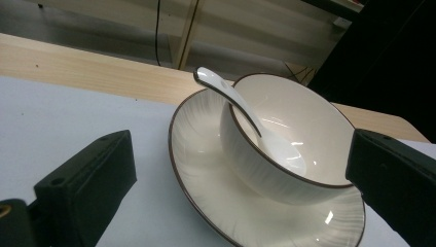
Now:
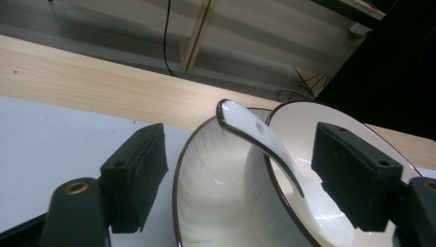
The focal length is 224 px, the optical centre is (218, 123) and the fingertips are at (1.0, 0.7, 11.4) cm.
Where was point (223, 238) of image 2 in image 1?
[208, 176]
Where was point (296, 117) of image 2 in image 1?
[258, 85]
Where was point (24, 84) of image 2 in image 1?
[45, 75]
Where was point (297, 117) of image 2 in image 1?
[259, 85]
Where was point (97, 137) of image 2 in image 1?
[108, 109]
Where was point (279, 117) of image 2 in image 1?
[243, 84]
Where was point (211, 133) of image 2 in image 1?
[196, 102]
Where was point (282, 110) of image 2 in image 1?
[246, 79]
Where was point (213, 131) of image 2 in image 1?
[198, 101]
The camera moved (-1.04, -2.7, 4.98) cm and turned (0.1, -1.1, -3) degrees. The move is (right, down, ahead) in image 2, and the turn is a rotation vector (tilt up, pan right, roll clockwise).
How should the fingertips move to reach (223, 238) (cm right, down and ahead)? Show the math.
In image 1: (208, 176)
Lens distortion: small
Without the rotation = (208, 176) rotated by (-0.1, 1.1, 3) degrees = (210, 176)
Disparity in y = 176 − 238 = -62 px
Pixels from centre = 176 − 123 = 53 px
Depth = (focal length × move down − pixels from centre × move ahead) / disparity = (224 × (-2.7) − 53 × 4.98) / (-62) = (-604.8 − 263.94) / (-62) = -868.74 / (-62) = 14.0 cm
Right of the camera = (x − centre x) × depth / focal length = (223 − 218) × 14.0 / 224 = 0.3 cm
Down from the camera = (y − centre y) × depth / focal length = (238 − 123) × 14.0 / 224 = 7.2 cm
From the fingertips = (right, down, depth) − fingertips = (0.3, 7.2, 14.0) − (1.0, 0.7, 11.4) = (-0.7, 6.5, 2.6) cm
Would closing now pinch that exact spot? no
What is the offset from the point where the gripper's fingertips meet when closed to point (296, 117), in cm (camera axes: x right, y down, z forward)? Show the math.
In image 1: (258, 85)
Lens distortion: small
Without the rotation = (258, 85) rotated by (-0.1, 1.1, 3) degrees = (264, 88)
Disparity in x = 264 − 296 = -32 px
Pixels from centre = 264 − 218 = 46 px
Depth = (focal length × move right − pixels from centre × move ahead) / disparity = (224 × (-1.04) − 46 × 4.98) / (-32) = (-232.96 − 229.08) / (-32) = -462.04 / (-32) = 14.4 cm
Right of the camera = (x − centre x) × depth / focal length = (296 − 218) × 14.4 / 224 = 5.0 cm
Down from the camera = (y − centre y) × depth / focal length = (117 − 123) × 14.4 / 224 = -0.4 cm
From the fingertips = (right, down, depth) − fingertips = (5.0, -0.4, 14.4) − (1.0, 0.7, 11.4) = (4.0, -1.1, 3.0) cm
Would closing now pinch that exact spot? no
